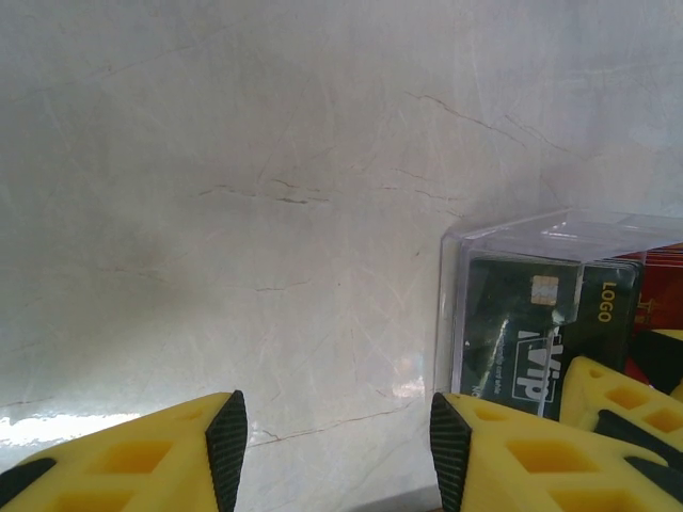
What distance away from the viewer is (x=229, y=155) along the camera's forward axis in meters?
0.11

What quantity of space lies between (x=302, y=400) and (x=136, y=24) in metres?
0.12

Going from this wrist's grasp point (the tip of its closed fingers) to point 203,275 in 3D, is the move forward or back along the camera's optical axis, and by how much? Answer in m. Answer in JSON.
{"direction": "forward", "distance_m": 0.021}

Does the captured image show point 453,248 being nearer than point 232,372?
No

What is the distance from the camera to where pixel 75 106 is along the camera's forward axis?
0.09 metres

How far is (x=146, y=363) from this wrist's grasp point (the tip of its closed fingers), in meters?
0.05

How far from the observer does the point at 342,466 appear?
16.1 cm

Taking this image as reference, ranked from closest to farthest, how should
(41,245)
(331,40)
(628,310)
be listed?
(41,245) < (331,40) < (628,310)

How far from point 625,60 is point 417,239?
0.16 m

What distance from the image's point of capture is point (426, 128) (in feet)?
0.48

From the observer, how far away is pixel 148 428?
0.235 ft

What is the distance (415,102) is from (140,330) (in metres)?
0.11

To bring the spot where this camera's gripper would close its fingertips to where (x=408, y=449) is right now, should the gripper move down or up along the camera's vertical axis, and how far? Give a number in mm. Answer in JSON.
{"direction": "down", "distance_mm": 49}

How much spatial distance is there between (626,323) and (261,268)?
0.13 m

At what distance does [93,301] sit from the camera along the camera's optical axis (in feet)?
0.33

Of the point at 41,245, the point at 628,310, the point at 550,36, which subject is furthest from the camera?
the point at 550,36

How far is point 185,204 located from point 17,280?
0.130ft

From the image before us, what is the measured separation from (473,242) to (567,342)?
5.2 centimetres

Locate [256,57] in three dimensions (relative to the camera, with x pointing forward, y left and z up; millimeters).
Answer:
(109, 21, 52)

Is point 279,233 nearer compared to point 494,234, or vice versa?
point 279,233

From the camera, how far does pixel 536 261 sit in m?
0.15

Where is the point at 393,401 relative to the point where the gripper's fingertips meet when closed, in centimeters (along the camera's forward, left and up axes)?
(7.7, -2.3, -2.3)

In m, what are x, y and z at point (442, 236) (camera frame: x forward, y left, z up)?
(0.164, -0.042, 0.008)

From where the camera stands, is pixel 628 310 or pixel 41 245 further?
pixel 628 310

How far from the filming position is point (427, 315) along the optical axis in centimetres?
17.0

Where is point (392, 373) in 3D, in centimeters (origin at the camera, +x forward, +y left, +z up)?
(16.6, -2.2, -4.6)

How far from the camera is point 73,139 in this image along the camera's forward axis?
9.0 centimetres
